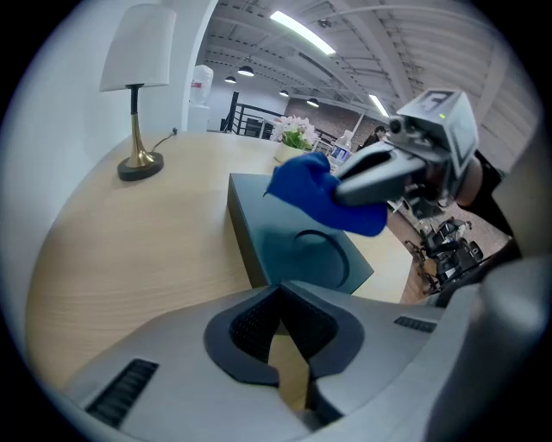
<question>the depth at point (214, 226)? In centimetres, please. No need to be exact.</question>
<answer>21 cm</answer>
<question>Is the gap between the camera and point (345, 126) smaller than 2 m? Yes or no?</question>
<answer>No</answer>
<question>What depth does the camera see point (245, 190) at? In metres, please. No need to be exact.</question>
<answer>0.20 m</answer>
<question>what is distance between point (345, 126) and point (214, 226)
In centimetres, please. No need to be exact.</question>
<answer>603 cm</answer>
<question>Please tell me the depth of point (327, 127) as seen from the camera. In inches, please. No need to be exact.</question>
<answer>184 in</answer>
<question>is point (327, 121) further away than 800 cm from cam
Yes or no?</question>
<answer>No</answer>
